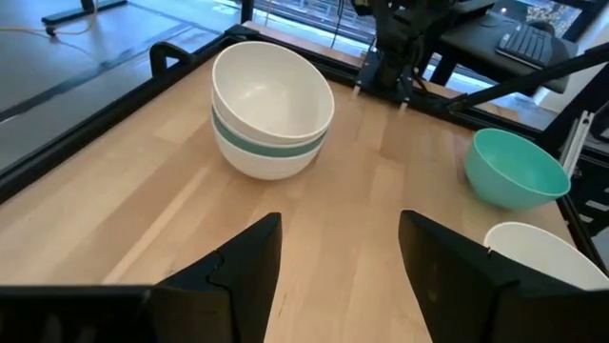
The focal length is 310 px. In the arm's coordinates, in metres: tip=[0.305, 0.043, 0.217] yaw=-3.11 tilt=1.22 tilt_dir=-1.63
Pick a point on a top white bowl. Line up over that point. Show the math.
Top white bowl: pixel (273, 99)
Where the gripper would land: below the picture
Error right in the picture ≈ -0.028 m
Error up in the picture ≈ 0.314 m
Picture right, in the arm's axes = (cos(yaw), sin(yaw)) = (cos(-3.11), sin(-3.11)) = (-1.000, -0.032)
Picture up, in the arm's axes = (-sin(yaw), cos(yaw)) = (0.032, -1.000)
Move = error right * picture right + error up * picture up = -0.028 * (-1.000, -0.032) + 0.314 * (0.032, -1.000) = (0.038, -0.313) m
Goal = tip + move = (0.305, 0.043) + (0.038, -0.313) = (0.343, -0.270) m
Distance to move = sqrt(0.038^2 + (-0.313)^2) = 0.315 m
Lined up already (within 0.02 m)? 0.315 >= 0.02, so no
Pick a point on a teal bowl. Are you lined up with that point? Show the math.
Teal bowl: pixel (520, 186)
Where the gripper would land: below the picture
Error right in the picture ≈ 0.325 m
Error up in the picture ≈ 0.237 m
Picture right, in the arm's axes = (cos(yaw), sin(yaw)) = (cos(-3.11), sin(-3.11)) = (-1.000, -0.032)
Picture up, in the arm's axes = (-sin(yaw), cos(yaw)) = (0.032, -1.000)
Move = error right * picture right + error up * picture up = 0.325 * (-1.000, -0.032) + 0.237 * (0.032, -1.000) = (-0.317, -0.247) m
Goal = tip + move = (0.305, 0.043) + (-0.317, -0.247) = (-0.012, -0.204) m
Distance to move = sqrt((-0.317)^2 + (-0.247)^2) = 0.402 m
Lined up (within 0.02 m)? 0.402 >= 0.02, so no
